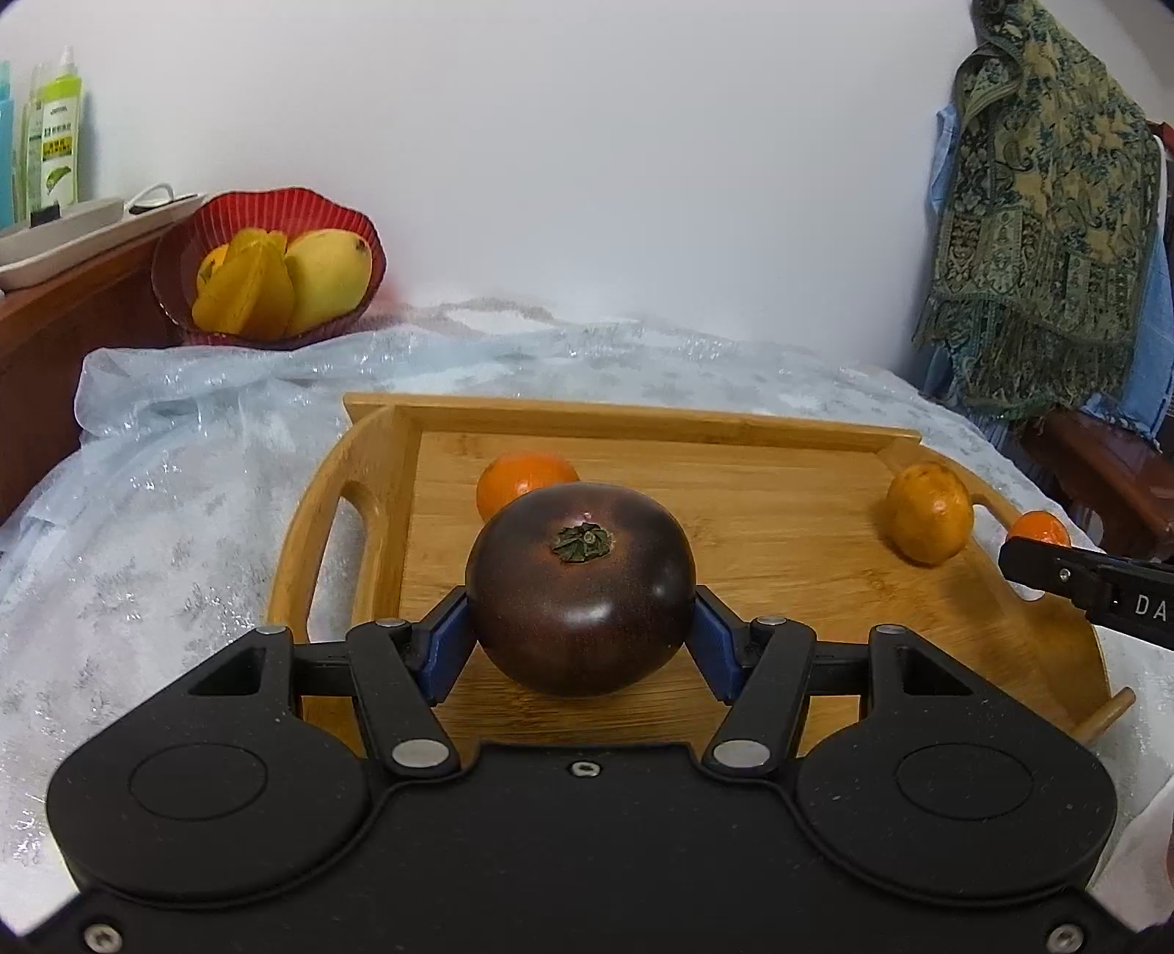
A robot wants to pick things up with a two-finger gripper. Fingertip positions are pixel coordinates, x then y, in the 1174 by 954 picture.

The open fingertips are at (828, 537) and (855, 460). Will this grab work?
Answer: No

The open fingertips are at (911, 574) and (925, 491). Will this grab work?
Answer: Yes

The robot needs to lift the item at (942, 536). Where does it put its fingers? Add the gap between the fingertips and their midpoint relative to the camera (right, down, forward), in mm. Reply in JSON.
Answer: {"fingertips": [[858, 489], [982, 554]], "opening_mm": 81, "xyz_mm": [178, 32, 247]}

